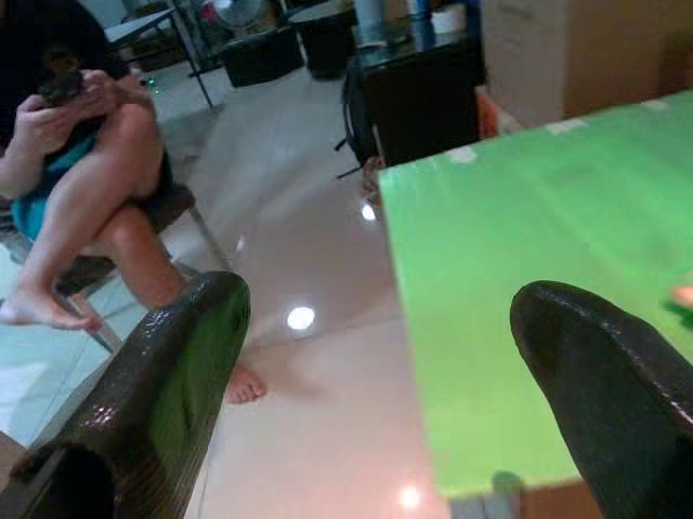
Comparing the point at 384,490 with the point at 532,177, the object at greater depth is the point at 384,490.
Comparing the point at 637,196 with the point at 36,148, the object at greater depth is the point at 36,148.
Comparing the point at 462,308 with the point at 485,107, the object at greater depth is the point at 485,107.
